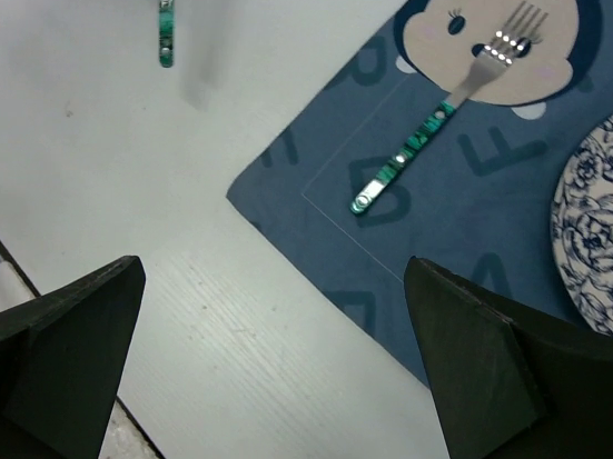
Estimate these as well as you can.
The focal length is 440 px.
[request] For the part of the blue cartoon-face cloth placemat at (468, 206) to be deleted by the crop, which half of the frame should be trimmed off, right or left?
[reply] Right.
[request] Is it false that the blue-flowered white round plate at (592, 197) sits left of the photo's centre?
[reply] Yes.
